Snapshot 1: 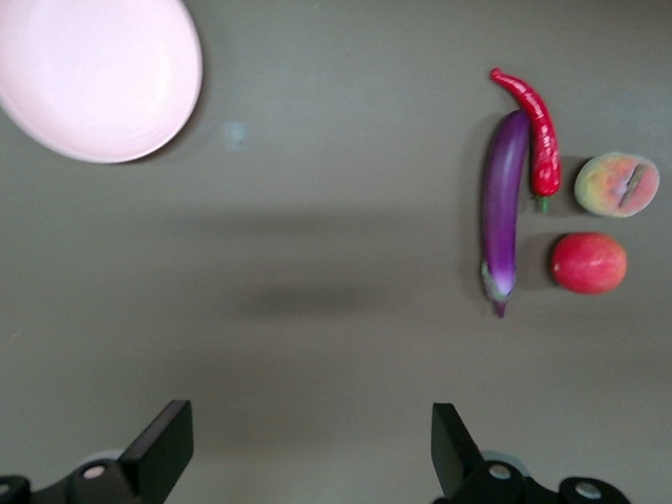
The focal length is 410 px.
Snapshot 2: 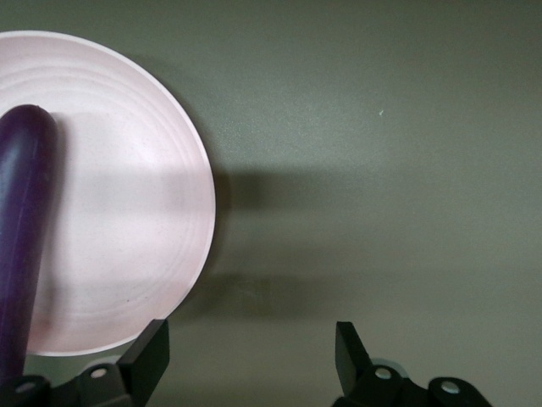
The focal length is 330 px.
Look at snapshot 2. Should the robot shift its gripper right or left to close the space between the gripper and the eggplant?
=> left
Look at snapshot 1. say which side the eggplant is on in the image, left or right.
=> right
